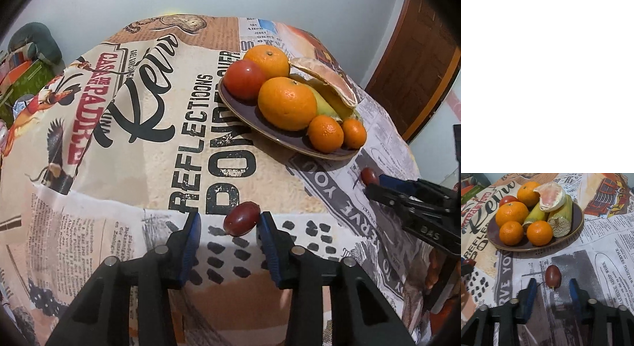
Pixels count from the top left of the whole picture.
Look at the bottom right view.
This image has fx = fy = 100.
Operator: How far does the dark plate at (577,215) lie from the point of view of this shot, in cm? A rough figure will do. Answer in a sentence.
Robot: The dark plate at (577,215) appears at a camera distance of 17 cm.
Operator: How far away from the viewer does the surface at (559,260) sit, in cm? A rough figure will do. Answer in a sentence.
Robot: The depth of the surface at (559,260) is 15 cm.
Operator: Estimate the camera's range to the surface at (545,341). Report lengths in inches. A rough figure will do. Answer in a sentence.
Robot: The camera is separated from the surface at (545,341) by 4 in.
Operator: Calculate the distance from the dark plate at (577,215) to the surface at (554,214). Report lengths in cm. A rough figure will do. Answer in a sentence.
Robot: A straight line from the dark plate at (577,215) to the surface at (554,214) would be 6 cm long.
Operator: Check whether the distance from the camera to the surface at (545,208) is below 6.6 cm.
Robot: No
